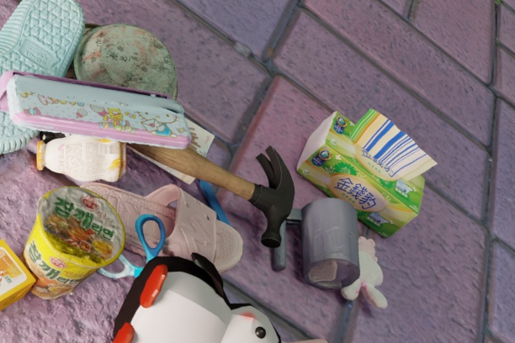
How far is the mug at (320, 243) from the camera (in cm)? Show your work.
Edge pixels: (324, 197), (324, 289)
Real size ≈ 13.0 cm
Size in pixels = 289 − 197 = 92 px
Focal length ≈ 770 px
Distance = focal length × real size ÷ size in pixels = 770 × 13.0 ÷ 92 = 108.8 cm
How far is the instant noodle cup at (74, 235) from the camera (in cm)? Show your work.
Edge pixels: (66, 185), (66, 294)
Real size ≈ 11.7 cm
Size in pixels = 294 − 185 = 109 px
Distance = focal length × real size ÷ size in pixels = 770 × 11.7 ÷ 109 = 82.7 cm
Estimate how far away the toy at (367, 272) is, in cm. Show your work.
Edge pixels: (371, 238), (371, 304)
Real size ≈ 9.7 cm
Size in pixels = 304 − 238 = 66 px
Distance = focal length × real size ÷ size in pixels = 770 × 9.7 ÷ 66 = 113.2 cm
